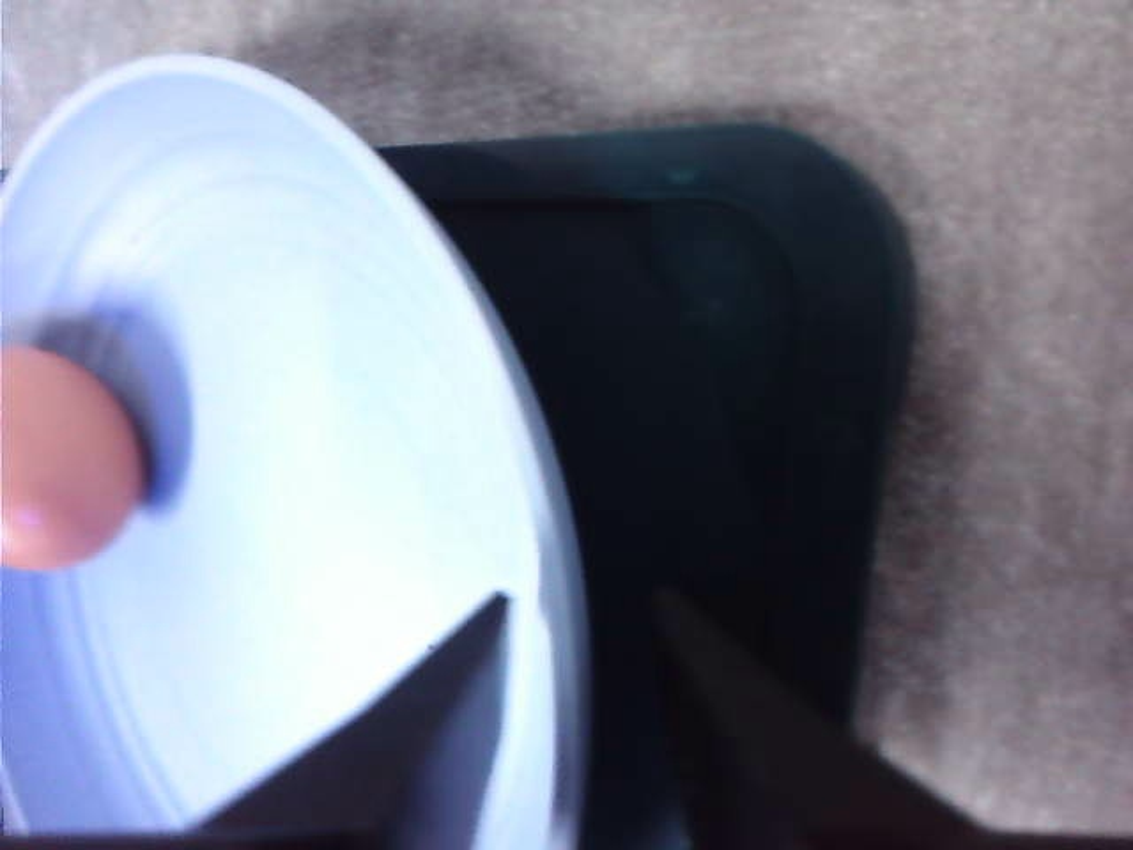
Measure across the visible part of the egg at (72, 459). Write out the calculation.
Actual span ≈ 4.6 cm
Opposite edges: (72, 362), (72, 564)
Span in the image = 564 − 362 = 202 px
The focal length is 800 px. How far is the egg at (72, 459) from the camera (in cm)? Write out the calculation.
Distance from the camera = focal length × actual span / span in the image = 800 × 4.6 / 202 = 18.2 cm
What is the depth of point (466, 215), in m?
0.14
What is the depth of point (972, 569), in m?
0.10
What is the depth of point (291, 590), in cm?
16.5
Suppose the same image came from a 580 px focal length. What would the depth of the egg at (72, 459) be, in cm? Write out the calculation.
Distance from the camera = focal length × actual span / span in the image = 580 × 4.6 / 202 = 13.2 cm
